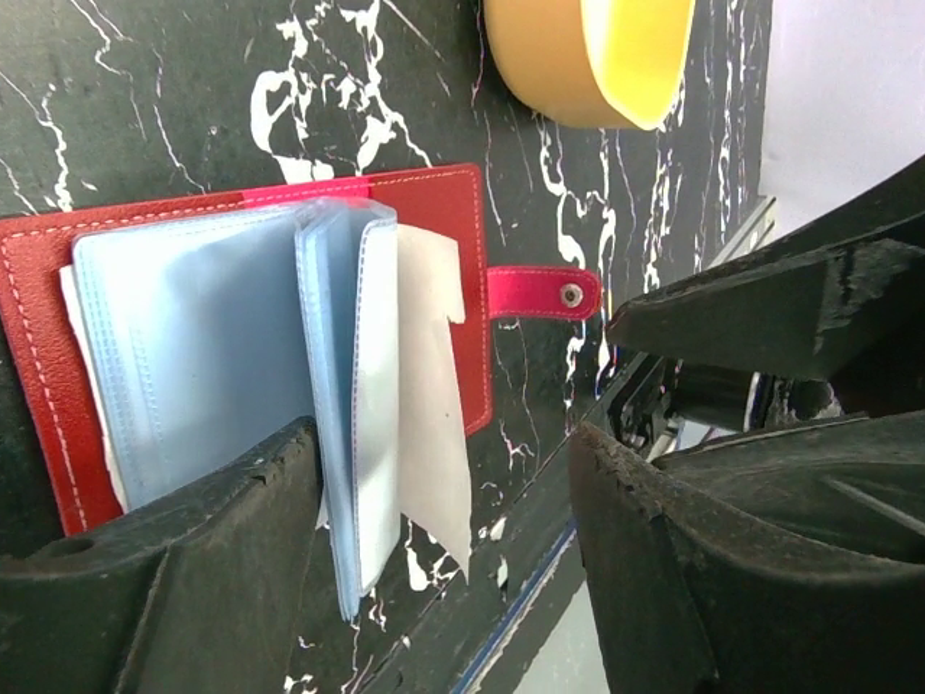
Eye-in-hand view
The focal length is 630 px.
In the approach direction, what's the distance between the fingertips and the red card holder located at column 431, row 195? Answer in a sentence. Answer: The axial distance from the jaws to the red card holder is 0.098 metres.
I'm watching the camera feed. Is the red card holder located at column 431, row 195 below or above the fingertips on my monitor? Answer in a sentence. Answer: The red card holder located at column 431, row 195 appears above the fingertips in the picture.
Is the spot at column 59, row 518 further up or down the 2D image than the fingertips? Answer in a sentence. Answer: The spot at column 59, row 518 is further down in the 2D image.
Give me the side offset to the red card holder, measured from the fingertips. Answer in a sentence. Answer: With respect to the gripper tips, the lateral displacement of the red card holder is 0.005 metres left.
